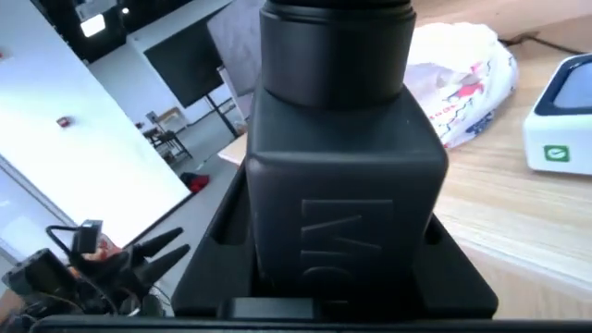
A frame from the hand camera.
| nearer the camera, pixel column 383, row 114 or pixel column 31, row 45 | Pixel column 383, row 114. |
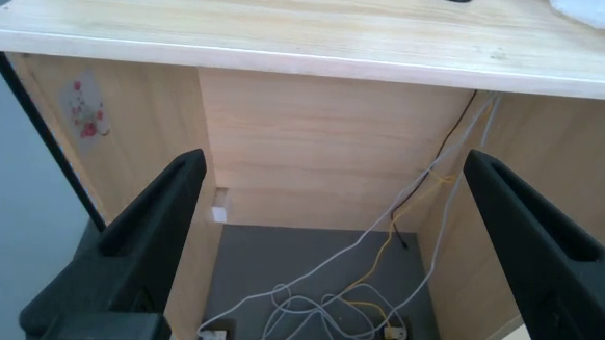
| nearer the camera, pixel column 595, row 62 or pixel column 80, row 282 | Pixel column 80, row 282. |
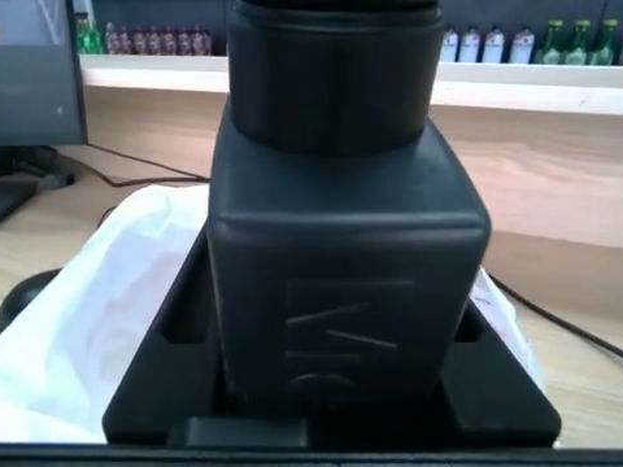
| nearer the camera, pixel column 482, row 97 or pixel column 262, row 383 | Pixel column 262, row 383. |
